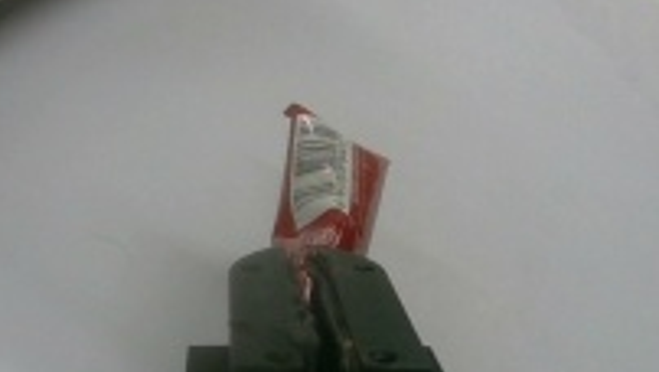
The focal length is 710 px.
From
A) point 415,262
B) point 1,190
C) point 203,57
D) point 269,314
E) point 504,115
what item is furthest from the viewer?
point 504,115

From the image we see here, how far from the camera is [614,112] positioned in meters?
0.297

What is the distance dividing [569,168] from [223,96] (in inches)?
4.91

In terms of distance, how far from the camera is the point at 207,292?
18.5cm

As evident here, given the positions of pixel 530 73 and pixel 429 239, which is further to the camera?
pixel 530 73

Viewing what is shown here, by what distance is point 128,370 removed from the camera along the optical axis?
0.163 meters

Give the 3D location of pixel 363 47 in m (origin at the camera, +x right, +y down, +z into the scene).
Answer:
(0.012, -0.052, 0.278)

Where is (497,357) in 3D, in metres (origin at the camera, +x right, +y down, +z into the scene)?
(0.046, 0.048, 0.200)

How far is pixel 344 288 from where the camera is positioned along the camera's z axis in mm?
93

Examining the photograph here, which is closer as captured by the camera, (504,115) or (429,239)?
(429,239)

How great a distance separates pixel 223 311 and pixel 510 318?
85mm

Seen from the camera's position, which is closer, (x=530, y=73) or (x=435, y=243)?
(x=435, y=243)

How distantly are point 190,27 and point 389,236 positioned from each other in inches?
4.19

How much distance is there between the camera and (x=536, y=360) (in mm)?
203

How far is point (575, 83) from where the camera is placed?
30.3cm

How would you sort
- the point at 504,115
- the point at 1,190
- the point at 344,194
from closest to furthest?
the point at 344,194, the point at 1,190, the point at 504,115

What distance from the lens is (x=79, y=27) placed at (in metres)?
0.240

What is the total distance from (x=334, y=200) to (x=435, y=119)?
12.8 centimetres

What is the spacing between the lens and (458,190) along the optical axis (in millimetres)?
240

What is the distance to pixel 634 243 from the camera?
9.78 inches

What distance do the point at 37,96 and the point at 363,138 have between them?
10.6 cm

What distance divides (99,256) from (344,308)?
11.3cm

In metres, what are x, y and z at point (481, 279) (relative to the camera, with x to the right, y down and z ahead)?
(0.044, 0.028, 0.217)
